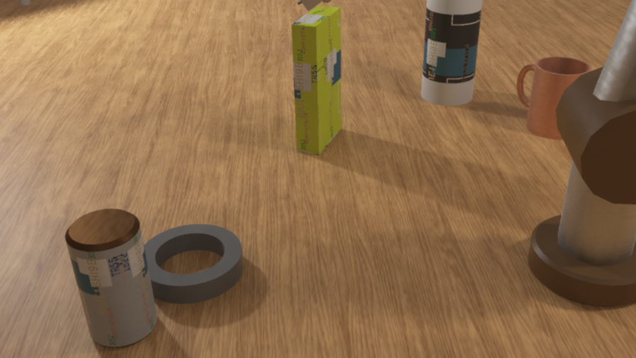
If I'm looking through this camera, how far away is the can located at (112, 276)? approx. 593 millimeters
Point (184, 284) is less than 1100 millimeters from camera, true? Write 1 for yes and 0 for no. 1
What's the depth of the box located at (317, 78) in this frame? approx. 912 millimeters
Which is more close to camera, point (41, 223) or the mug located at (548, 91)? point (41, 223)
